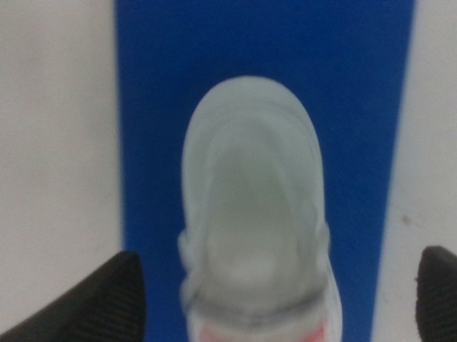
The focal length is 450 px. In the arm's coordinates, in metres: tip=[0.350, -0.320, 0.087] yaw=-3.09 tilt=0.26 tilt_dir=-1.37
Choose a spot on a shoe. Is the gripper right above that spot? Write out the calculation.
Shoe: at (255, 222)
Where the gripper would land: (283, 240)
Error right in the image: about -0.010 m
Error up in the image: about 0.007 m
Image right, in the arm's axes = (cos(yaw), sin(yaw)) = (cos(-3.09), sin(-3.09)) = (-0.999, -0.052)
Image up, in the arm's axes = (-sin(yaw), cos(yaw)) = (0.052, -0.999)
Move = error right * image right + error up * image up = -0.010 * (-0.999, -0.052) + 0.007 * (0.052, -0.999) = (0.010, -0.006) m
New position = tip + move = (0.350, -0.320) + (0.010, -0.006) = (0.360, -0.326) m
Length of the move = sqrt(0.010^2 + (-0.006)^2) = 0.012 m
Lined up (within 0.02 m)? 0.012 < 0.02, so yes
